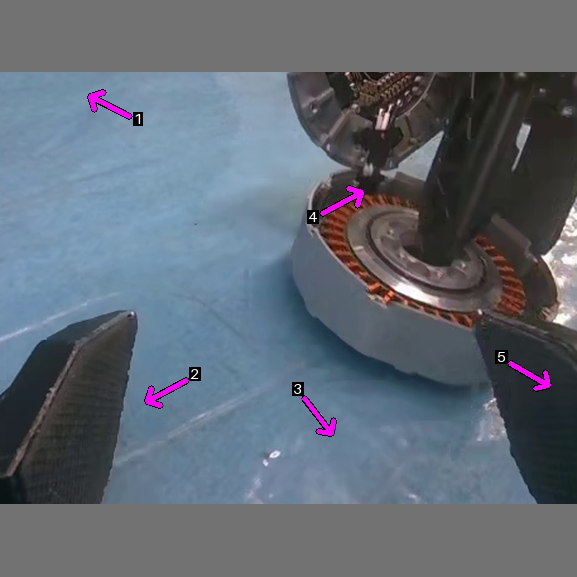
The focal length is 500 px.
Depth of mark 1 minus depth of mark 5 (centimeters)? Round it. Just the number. 20
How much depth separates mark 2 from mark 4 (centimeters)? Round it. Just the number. 7
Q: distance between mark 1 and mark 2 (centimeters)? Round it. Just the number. 22
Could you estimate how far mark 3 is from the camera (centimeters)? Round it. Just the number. 15
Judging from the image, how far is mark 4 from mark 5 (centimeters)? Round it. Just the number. 13
